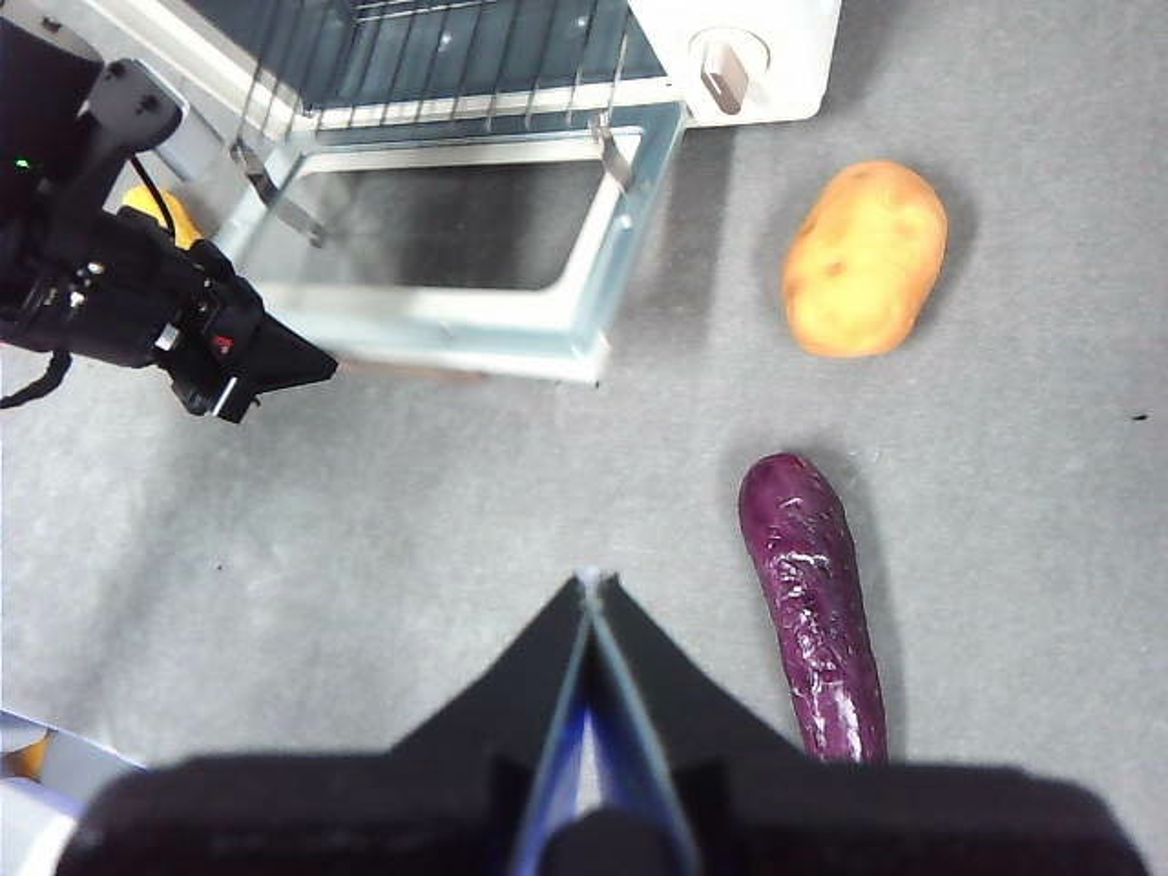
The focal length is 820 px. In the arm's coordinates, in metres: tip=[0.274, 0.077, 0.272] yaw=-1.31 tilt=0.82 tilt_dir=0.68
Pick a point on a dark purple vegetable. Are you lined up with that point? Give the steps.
Dark purple vegetable: pixel (792, 519)
Where the gripper would land, going straight down: (817, 686)
Offset right in the image ≈ -0.003 m
Offset up in the image ≈ 0.066 m
Image right, in the arm's axes = (cos(yaw), sin(yaw)) = (cos(-1.31), sin(-1.31)) = (0.258, -0.966)
Image up, in the arm's axes = (-sin(yaw), cos(yaw)) = (0.966, 0.258)
Move = offset right · image right + offset up · image up = -0.003 · (0.258, -0.966) + 0.066 · (0.966, 0.258) = (0.063, 0.020) m
Target = tip + move = (0.274, 0.077) + (0.063, 0.020) = (0.337, 0.097) m
Length of the move = √(0.063² + 0.020²) = 0.066 m
Lined up (within 0.02 m)? 0.066 ≥ 0.02, so no
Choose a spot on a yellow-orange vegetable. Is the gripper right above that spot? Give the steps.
Yellow-orange vegetable: pixel (862, 269)
Where the gripper would land, going straight down: (817, 686)
Offset right in the image ≈ 0.037 m
Offset up in the image ≈ 0.166 m
Image right, in the arm's axes = (cos(yaw), sin(yaw)) = (cos(-1.31), sin(-1.31)) = (0.258, -0.966)
Image up, in the arm's axes = (-sin(yaw), cos(yaw)) = (0.966, 0.258)
Move = offset right · image right + offset up · image up = 0.037 · (0.258, -0.966) + 0.166 · (0.966, 0.258) = (0.170, 0.007) m
Target = tip + move = (0.274, 0.077) + (0.170, 0.007) = (0.444, 0.084) m
Length of the move = √(0.170² + 0.007²) = 0.170 m
Lined up (within 0.02 m)? 0.170 ≥ 0.02, so no
